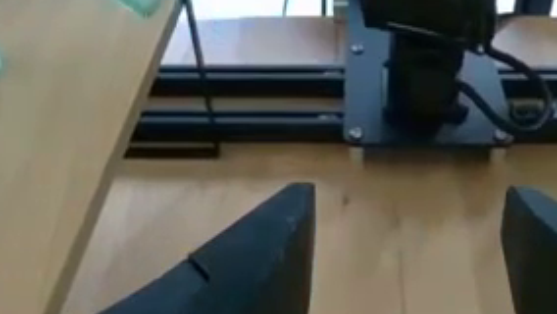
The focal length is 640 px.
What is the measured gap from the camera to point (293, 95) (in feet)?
1.76

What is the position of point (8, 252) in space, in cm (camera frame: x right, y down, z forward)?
(-10.2, 3.6, 26.0)

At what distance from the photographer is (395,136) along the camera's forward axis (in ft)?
1.50

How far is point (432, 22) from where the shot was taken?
15.69 inches

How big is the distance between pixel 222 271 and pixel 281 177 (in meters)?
0.40

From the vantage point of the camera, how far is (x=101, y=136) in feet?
0.99

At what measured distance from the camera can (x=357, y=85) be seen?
0.50 metres

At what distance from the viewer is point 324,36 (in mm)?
601

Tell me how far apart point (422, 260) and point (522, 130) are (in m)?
0.13

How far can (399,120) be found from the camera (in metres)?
0.47

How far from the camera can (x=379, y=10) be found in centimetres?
40.8

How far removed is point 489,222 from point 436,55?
0.12 meters

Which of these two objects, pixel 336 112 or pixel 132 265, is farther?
pixel 336 112

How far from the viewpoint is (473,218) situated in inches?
17.09

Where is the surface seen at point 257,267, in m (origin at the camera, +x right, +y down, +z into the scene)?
(-0.002, 0.012, 0.075)

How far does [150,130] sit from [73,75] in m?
0.17

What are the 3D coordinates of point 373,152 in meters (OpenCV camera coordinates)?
(0.074, -0.004, 0.487)

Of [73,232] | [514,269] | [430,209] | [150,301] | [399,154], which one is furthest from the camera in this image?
[399,154]

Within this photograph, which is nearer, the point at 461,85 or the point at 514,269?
the point at 514,269

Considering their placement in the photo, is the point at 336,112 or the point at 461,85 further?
the point at 336,112

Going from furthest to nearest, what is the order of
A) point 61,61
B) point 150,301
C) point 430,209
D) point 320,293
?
point 430,209, point 320,293, point 61,61, point 150,301

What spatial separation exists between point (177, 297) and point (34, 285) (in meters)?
0.20

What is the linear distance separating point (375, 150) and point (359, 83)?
0.06m
